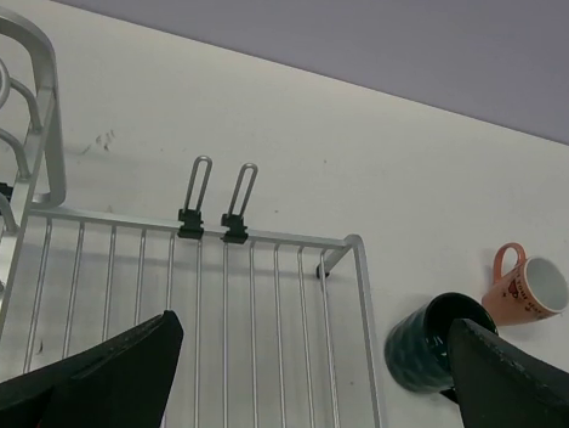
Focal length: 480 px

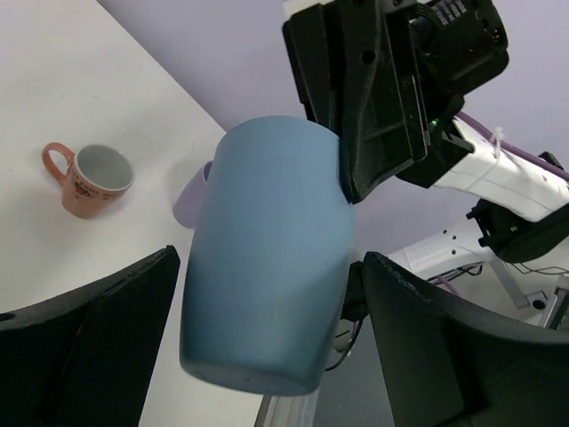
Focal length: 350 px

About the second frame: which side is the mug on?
left
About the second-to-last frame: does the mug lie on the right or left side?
right
